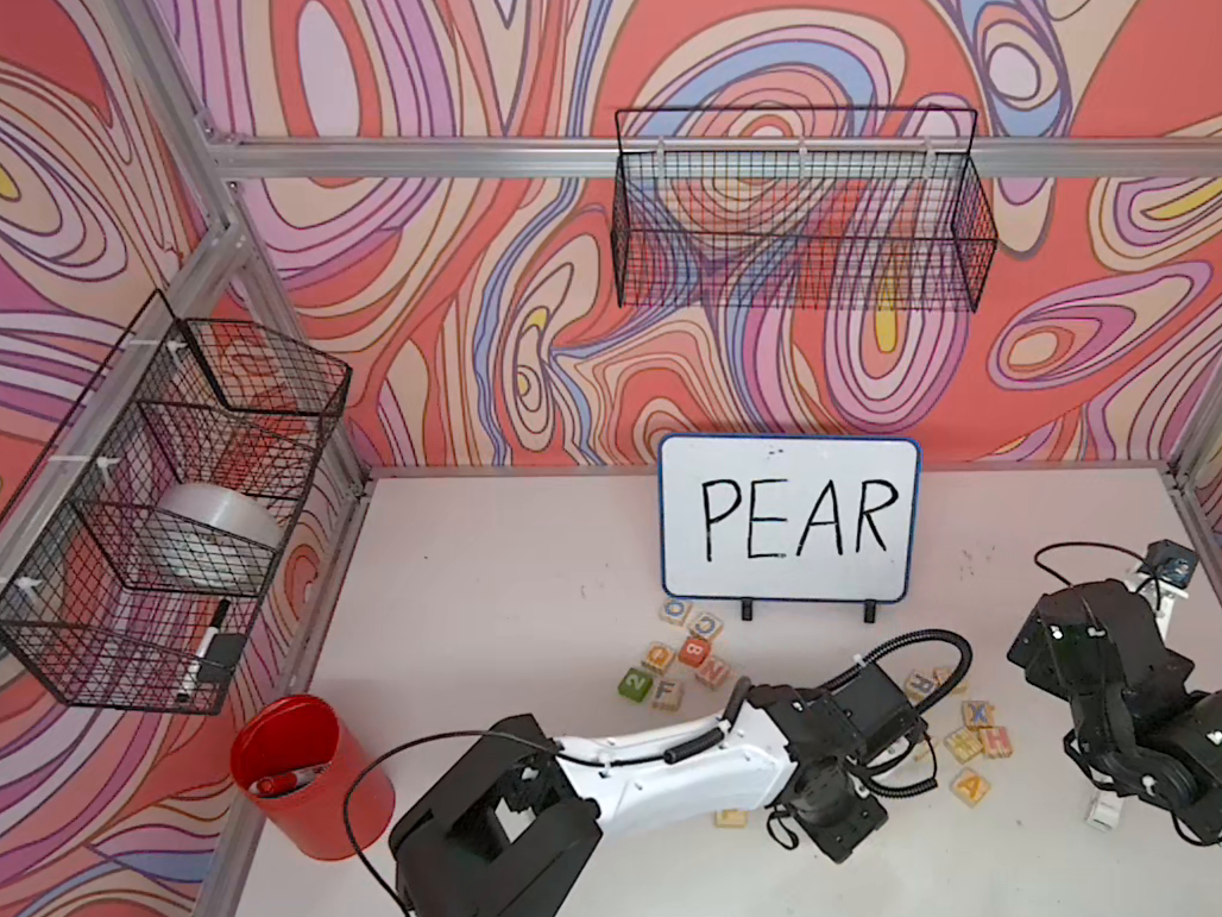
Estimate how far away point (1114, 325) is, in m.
1.102
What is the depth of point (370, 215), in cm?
97.4
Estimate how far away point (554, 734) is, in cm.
51.2
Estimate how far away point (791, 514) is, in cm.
101.0
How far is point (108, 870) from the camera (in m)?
0.786
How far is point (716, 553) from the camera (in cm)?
104.6
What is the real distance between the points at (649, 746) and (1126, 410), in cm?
94.2
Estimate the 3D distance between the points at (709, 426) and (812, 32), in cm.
50.3
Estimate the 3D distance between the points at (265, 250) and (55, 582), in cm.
48.2
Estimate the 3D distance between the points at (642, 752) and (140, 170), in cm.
76.0
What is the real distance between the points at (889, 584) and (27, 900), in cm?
86.3
